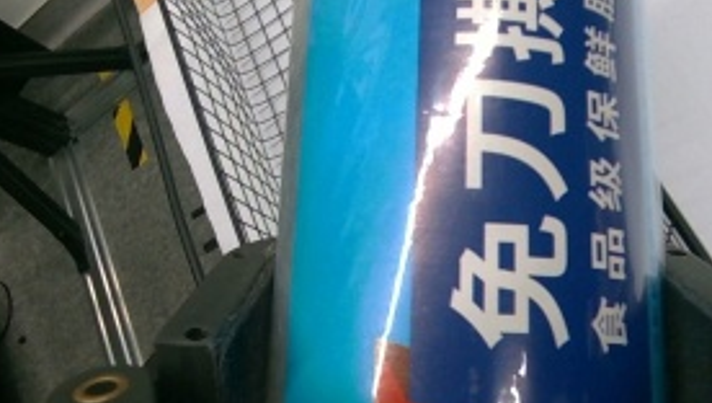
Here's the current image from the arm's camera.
true distance the surface at (532, 114) to the surface at (468, 122) (cm):
0.8
camera distance difference the surface at (672, 86) vs the surface at (468, 122) (cm):
18.1
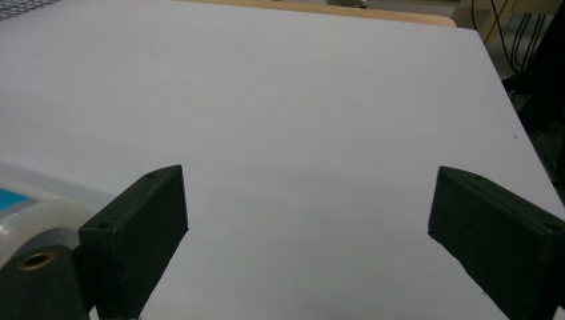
true distance the surface at (475, 111) to the surface at (347, 64) (cm):
12.4
camera distance difference the surface at (347, 64) vs the surface at (475, 111) (cm):
5.5
